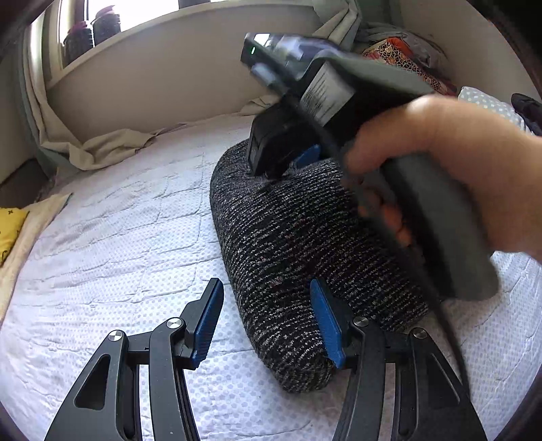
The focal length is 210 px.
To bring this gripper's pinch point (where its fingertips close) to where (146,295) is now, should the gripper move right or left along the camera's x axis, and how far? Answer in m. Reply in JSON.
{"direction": "left", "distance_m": 0.131}

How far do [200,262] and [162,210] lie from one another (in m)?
0.15

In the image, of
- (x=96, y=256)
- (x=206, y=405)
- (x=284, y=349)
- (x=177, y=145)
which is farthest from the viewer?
(x=177, y=145)

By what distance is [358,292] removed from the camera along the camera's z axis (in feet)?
0.34

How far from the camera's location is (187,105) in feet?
2.26

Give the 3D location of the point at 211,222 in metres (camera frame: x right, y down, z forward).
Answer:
(-0.075, -0.011, 0.280)

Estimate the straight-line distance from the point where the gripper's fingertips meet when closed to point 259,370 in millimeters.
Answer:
72

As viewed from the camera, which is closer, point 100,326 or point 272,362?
point 272,362

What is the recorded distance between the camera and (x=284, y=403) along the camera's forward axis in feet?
0.36

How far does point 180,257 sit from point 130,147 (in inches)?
24.08

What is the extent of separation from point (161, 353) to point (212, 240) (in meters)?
0.20

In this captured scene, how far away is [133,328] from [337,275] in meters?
0.20

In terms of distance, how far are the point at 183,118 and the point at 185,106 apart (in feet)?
0.18

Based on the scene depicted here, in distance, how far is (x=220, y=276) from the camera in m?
0.21

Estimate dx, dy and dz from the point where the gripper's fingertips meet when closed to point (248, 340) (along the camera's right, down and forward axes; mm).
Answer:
(-15, 55, 24)

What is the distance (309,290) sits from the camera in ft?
0.35

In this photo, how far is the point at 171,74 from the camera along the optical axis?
0.58 meters

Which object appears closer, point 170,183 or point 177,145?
point 170,183

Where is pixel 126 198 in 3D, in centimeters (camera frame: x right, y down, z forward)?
(-29.7, -6.8, 36.8)

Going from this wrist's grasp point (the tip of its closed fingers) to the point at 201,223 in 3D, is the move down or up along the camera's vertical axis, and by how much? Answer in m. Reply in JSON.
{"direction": "up", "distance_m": 0.045}

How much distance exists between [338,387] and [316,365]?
0.198 ft

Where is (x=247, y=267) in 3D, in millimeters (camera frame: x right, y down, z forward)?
(-12, 22, 123)

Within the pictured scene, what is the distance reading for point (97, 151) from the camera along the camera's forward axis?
0.56m

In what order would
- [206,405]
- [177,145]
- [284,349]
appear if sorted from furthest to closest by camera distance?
[177,145] > [206,405] > [284,349]

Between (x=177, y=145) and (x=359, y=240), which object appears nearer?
(x=359, y=240)

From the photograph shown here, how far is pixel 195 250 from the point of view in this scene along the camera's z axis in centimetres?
24.2

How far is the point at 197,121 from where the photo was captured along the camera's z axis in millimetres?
724
